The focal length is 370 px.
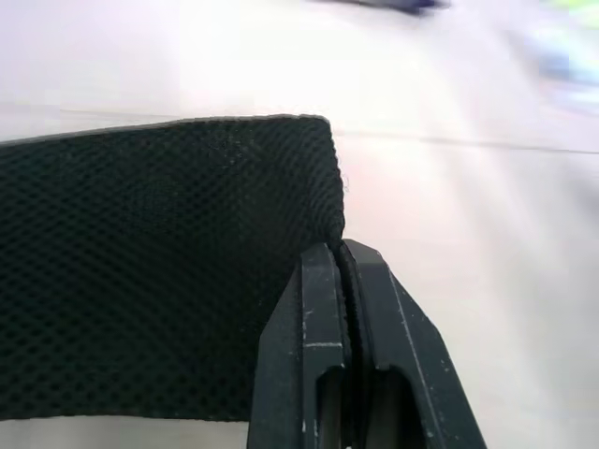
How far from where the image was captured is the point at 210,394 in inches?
3.49

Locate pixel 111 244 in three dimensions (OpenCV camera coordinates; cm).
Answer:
(-5.7, 0.5, 11.1)

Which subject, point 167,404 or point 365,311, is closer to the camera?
point 365,311

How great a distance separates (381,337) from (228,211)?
6.9 cm

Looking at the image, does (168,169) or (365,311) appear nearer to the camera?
(365,311)

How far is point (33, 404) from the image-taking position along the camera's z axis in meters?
0.087

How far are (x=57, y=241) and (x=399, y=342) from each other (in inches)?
4.11

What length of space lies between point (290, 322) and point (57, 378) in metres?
0.066

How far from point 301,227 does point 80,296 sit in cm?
6.5

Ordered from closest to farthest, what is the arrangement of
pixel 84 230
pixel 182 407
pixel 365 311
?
1. pixel 365 311
2. pixel 182 407
3. pixel 84 230

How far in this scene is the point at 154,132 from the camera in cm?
13.4

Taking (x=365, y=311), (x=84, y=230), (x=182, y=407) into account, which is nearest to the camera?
(x=365, y=311)

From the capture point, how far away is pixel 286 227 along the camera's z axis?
11.0cm

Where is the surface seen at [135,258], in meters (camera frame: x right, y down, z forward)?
(-0.049, 0.010, 0.109)

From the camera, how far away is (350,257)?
3.10 inches

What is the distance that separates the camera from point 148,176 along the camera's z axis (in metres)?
0.124

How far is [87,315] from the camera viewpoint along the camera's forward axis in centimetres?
9.9

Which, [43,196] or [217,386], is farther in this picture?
[43,196]

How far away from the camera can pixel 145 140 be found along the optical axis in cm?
13.2

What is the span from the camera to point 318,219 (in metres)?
0.107

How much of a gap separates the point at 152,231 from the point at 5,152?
0.209ft

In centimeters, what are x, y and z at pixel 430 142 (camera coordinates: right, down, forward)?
(9.2, -5.9, 25.9)
